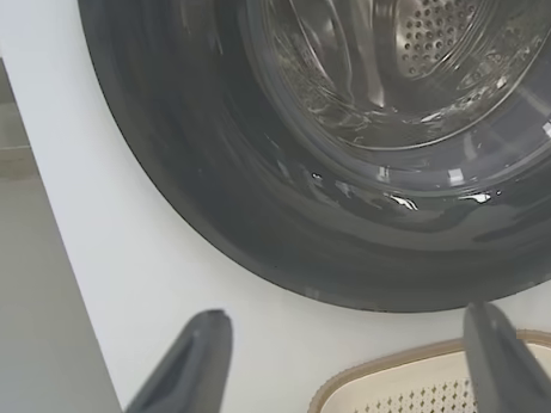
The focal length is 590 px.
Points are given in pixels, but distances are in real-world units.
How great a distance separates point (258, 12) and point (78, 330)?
0.56 m

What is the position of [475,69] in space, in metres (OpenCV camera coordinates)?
(0.166, -0.114, 0.475)

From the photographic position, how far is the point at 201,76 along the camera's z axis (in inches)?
14.89

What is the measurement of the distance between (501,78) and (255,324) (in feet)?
0.98

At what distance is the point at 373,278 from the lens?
1.526ft

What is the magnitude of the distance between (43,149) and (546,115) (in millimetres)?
386

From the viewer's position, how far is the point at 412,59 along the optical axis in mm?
462

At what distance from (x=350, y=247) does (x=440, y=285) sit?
8.9 centimetres

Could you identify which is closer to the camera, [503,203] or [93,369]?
[503,203]

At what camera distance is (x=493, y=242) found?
46.4cm

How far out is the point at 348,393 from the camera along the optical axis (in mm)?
545

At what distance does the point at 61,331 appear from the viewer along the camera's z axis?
0.81 meters

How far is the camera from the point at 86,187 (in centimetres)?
42.3

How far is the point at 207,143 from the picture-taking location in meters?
0.39

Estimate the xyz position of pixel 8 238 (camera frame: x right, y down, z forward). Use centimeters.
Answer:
(-42.6, 5.3, 101.5)

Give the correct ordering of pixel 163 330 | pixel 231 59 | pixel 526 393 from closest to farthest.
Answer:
pixel 526 393, pixel 231 59, pixel 163 330

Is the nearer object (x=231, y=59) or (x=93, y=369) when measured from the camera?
(x=231, y=59)

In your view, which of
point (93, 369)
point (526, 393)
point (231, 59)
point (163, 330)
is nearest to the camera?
point (526, 393)

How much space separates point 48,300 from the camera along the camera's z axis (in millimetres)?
871

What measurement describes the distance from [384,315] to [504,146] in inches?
7.41

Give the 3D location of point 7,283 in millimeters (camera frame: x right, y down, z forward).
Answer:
(-386, 114, 914)

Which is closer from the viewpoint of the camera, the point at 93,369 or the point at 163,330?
the point at 163,330

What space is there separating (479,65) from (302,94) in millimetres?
158
